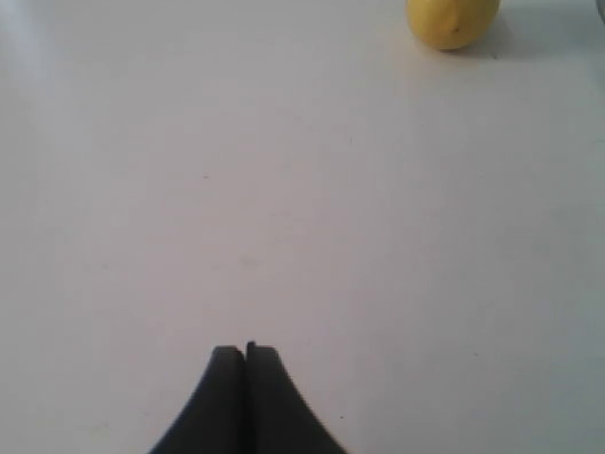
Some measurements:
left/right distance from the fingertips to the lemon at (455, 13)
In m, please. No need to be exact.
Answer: 0.13 metres to the right
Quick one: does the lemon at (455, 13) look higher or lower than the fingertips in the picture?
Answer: higher
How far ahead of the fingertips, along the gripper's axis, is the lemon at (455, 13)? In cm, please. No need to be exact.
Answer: 26 centimetres
